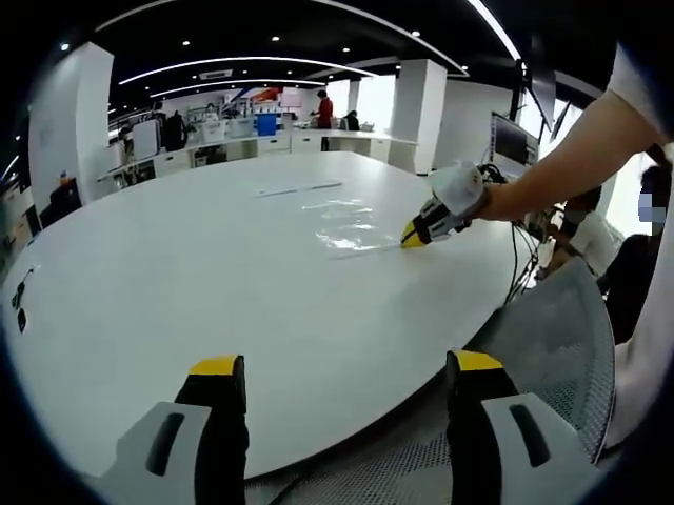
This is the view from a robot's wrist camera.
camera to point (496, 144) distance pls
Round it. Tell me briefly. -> It's roughly 66 cm from the lens.
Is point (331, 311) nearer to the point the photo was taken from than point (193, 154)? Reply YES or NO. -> YES.
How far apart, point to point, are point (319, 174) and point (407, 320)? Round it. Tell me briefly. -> Close to 68 cm.
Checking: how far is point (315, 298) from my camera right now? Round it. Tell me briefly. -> It's roughly 29 cm from the lens.
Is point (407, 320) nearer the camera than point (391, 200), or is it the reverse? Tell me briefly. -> Point (407, 320) is nearer.
